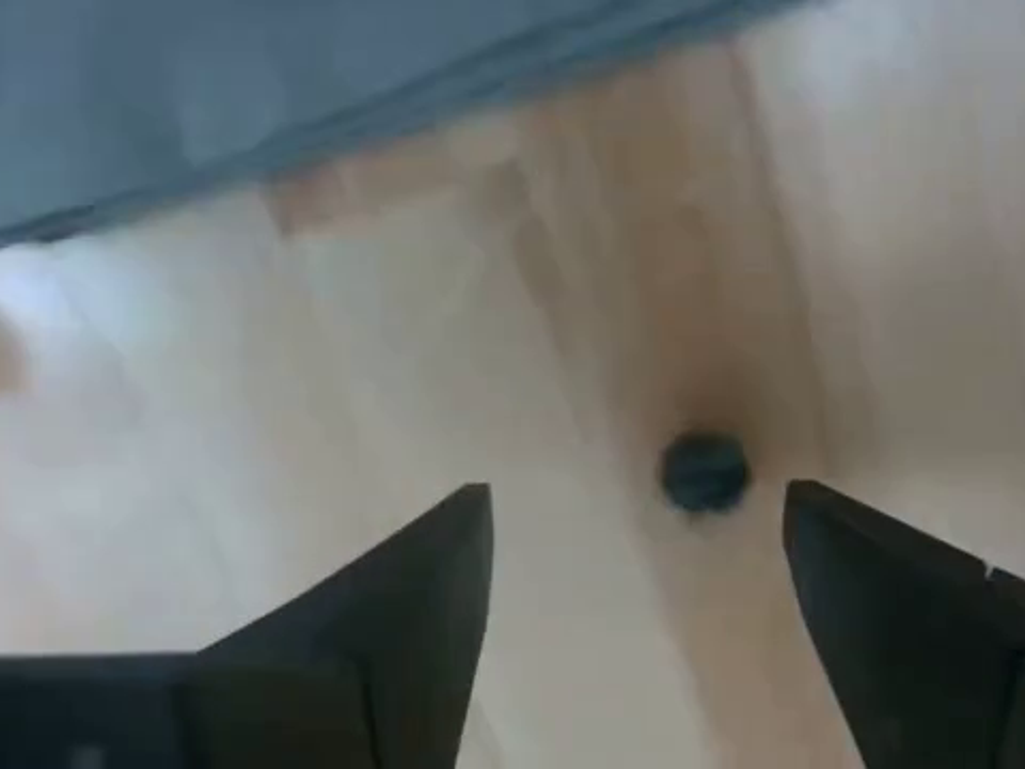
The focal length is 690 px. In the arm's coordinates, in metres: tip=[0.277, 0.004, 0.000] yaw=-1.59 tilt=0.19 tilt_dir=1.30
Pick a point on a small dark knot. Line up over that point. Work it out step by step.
Small dark knot: pixel (701, 471)
Where the gripper would land: (649, 469)
Offset right in the picture: about 0.009 m
Offset up in the picture: about 0.000 m
Picture right, in the arm's axes = (cos(yaw), sin(yaw)) = (cos(-1.59), sin(-1.59)) = (-0.019, -1.000)
Picture up, in the arm's axes = (-sin(yaw), cos(yaw)) = (1.000, -0.019)
Move = offset right * picture right + offset up * picture up = 0.009 * (-0.019, -1.000) + 0.000 * (1.000, -0.019) = (0.000, -0.009) m
Goal = tip + move = (0.277, 0.004) + (0.000, -0.009) = (0.277, -0.005) m
Length of the move = sqrt(0.000^2 + (-0.009)^2) = 0.009 m
Lined up before moving (within 0.02 m)? 0.009 < 0.02, so yes
